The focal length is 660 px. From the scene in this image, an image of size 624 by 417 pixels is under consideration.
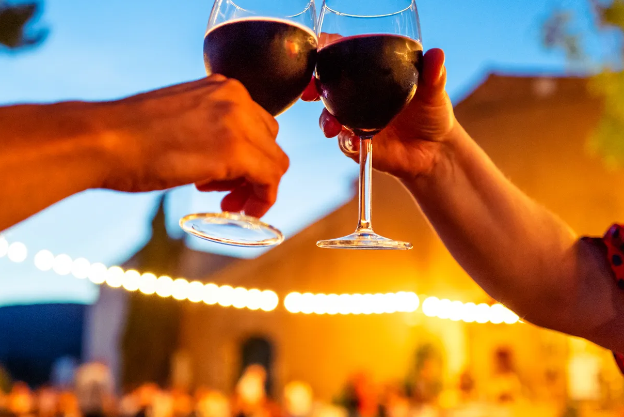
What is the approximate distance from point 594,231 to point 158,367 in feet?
40.9

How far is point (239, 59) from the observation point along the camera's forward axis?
2.92ft

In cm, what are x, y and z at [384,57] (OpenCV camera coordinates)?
(11, -22, 97)

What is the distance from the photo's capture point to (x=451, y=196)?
1.19 meters

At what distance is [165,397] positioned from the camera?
13777mm

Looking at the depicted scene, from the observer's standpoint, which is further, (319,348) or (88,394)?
(319,348)

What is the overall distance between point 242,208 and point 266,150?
0.41 feet

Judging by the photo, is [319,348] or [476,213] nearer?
[476,213]

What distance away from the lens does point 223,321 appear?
60.7 feet

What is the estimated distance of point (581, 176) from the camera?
48.7ft

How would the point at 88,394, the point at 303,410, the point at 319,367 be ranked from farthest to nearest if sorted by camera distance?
1. the point at 319,367
2. the point at 303,410
3. the point at 88,394

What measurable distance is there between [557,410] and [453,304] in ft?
16.0

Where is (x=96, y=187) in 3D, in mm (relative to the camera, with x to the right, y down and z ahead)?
(-226, -22, 690)

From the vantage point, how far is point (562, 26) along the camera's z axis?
10.2m

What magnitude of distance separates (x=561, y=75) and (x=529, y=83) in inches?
29.6

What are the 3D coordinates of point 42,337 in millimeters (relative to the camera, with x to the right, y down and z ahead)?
(-12201, 5826, 29854)

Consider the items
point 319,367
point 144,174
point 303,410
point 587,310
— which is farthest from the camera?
point 319,367

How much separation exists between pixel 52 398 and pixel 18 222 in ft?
47.3

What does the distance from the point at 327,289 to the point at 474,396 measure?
5.14m

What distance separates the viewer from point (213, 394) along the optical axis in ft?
41.4

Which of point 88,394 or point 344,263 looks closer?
point 88,394

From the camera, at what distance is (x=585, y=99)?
1519 centimetres

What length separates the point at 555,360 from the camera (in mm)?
14008
